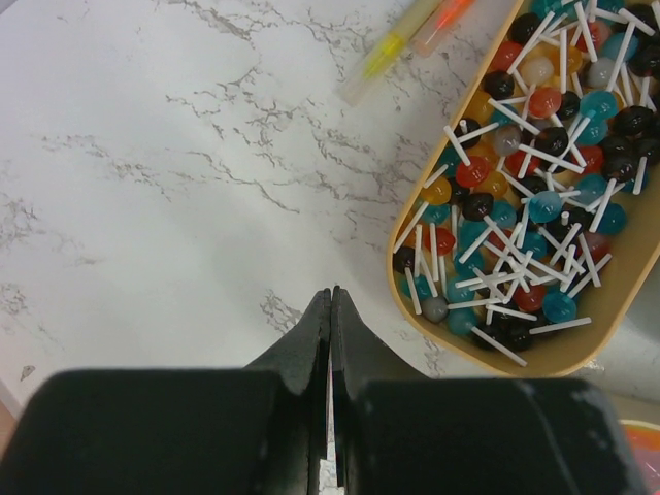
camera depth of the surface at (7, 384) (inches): 9
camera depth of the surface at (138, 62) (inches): 9
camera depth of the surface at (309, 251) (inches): 9
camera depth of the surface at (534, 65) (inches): 7
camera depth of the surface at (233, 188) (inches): 9
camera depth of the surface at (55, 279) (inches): 9
